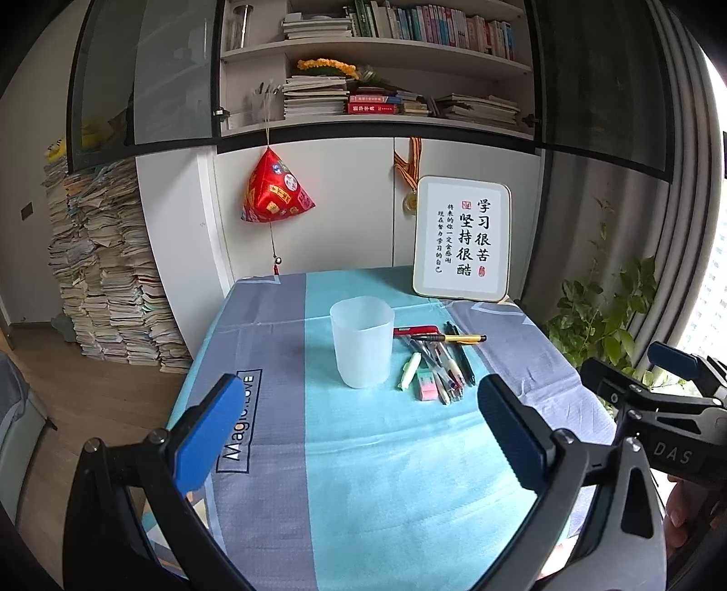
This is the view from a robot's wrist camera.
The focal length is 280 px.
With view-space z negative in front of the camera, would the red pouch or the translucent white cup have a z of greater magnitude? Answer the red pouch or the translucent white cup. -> the red pouch
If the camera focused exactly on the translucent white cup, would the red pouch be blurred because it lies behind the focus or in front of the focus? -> behind the focus
